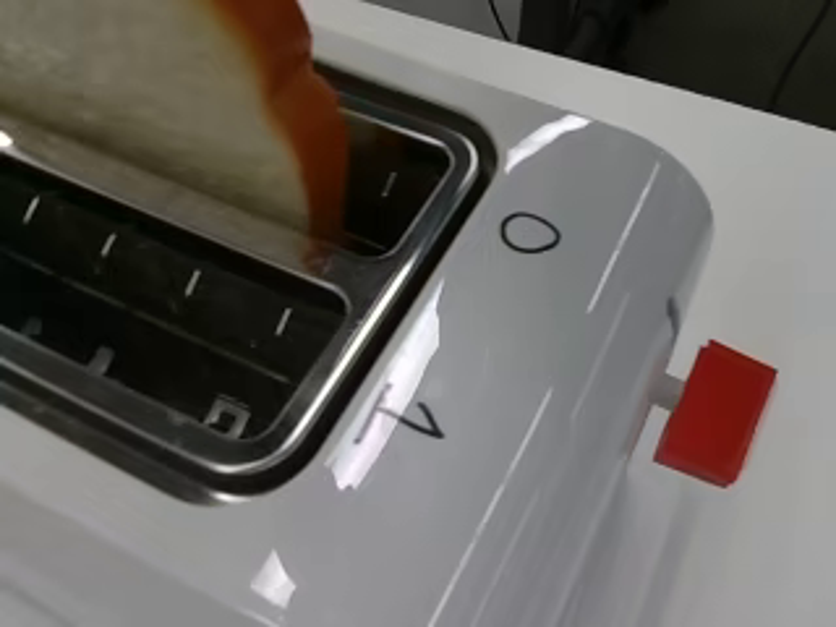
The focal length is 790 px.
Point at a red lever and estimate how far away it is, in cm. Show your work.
Pixel: (709, 432)
Endpoints: (693, 473), (740, 354)
Size in pixels = sqrt((740 - 693)^2 + (473 - 354)^2) = 128 px
Actual size ≈ 3.3 cm
Depth = focal length * actual size / size in pixels = 790 * 3.3 / 128 = 20.4 cm
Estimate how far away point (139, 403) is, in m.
0.154
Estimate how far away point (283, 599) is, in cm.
13.2
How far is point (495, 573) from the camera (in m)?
0.139
